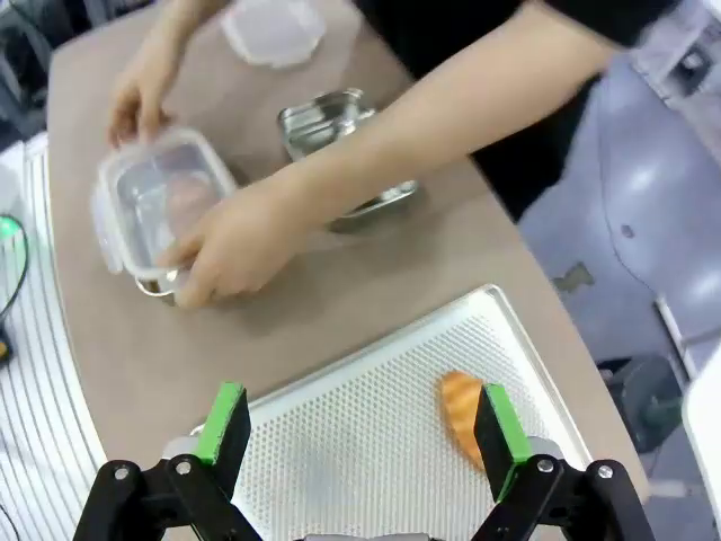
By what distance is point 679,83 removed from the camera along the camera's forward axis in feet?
7.70

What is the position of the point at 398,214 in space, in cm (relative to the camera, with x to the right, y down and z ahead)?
(4.7, -8.3, 52.3)

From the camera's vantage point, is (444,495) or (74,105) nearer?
(444,495)

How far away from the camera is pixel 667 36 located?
2.72 m

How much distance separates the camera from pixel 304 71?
0.59m

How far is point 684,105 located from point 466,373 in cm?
341.3

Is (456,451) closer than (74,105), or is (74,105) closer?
(456,451)

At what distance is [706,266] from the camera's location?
1732 mm

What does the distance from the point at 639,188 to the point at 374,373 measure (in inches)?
83.28

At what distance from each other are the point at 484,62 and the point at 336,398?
36.6 cm

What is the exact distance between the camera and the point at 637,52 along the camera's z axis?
2395 mm

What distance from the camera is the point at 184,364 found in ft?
1.40

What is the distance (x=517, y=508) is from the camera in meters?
0.07

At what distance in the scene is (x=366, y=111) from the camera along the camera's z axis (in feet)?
1.71

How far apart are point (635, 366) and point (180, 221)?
122.3 centimetres

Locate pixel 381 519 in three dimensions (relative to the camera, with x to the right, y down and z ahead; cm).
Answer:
(2.1, 26.2, 39.1)

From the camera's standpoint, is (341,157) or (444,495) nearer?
(341,157)

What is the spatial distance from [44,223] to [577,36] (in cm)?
85.7

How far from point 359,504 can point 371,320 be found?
210 millimetres

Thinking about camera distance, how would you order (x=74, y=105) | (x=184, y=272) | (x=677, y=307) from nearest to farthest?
(x=184, y=272), (x=74, y=105), (x=677, y=307)

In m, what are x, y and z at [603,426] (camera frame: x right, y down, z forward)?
(0.326, 0.200, 0.457)

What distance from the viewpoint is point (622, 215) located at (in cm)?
173.2

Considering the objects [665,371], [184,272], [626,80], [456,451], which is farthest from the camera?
[626,80]
